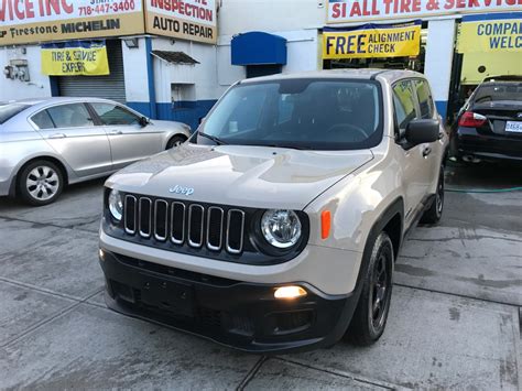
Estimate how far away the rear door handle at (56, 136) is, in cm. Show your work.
Edge pixels: (48, 136), (66, 135)
Actual size: about 26.0 cm
Size in pixels = sqrt((66 - 48)^2 + (136 - 135)^2) = 18 px
Focal length: about 450 px
Depth = focal length * actual size / size in pixels = 450 * 26.0 / 18 = 650.0 cm
